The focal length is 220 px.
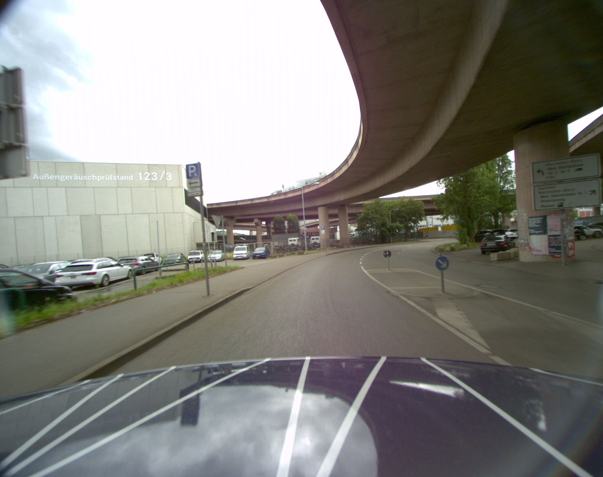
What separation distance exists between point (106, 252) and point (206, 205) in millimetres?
26658

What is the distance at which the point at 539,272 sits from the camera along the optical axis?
371 inches

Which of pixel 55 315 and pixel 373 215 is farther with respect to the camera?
pixel 373 215

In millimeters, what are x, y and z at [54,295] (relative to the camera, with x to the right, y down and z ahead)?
(-6720, 1544, 6283)

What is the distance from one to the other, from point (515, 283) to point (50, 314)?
13.9 metres

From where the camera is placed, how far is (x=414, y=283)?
27.2 feet

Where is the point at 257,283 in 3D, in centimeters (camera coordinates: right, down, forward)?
(-177, 183, 906)

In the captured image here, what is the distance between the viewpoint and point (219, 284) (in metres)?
9.12

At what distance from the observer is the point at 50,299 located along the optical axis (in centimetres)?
615

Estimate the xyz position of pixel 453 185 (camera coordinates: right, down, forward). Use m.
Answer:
(23.12, -7.98, 33.65)

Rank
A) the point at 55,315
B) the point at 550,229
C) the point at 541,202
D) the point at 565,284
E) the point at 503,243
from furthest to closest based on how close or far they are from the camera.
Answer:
the point at 503,243 > the point at 550,229 > the point at 541,202 > the point at 565,284 > the point at 55,315

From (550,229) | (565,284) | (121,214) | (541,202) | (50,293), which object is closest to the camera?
(50,293)

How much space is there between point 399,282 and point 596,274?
7.44m

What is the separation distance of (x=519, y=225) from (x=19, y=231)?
191 feet

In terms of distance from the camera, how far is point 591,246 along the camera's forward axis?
57.2 ft

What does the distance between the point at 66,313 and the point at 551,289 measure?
43.0 feet

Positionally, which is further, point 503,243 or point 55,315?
point 503,243

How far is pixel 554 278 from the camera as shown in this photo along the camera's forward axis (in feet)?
27.3

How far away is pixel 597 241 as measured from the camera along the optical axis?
20.3 metres

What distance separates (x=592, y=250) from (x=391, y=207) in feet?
169

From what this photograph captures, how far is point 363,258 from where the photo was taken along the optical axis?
2030 cm

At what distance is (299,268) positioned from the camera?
1420 centimetres
